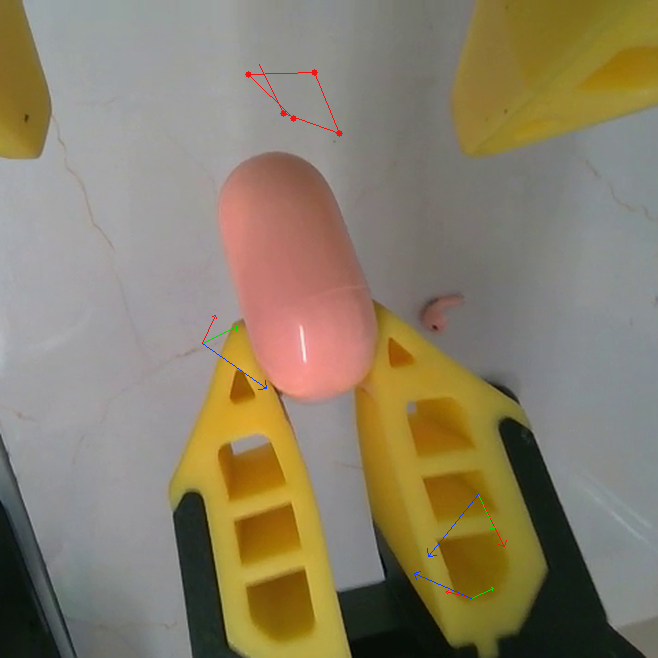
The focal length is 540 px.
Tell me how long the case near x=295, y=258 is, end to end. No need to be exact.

approximately 5 cm

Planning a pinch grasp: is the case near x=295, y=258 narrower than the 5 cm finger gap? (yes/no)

yes

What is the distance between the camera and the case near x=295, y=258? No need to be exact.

approximately 9 cm

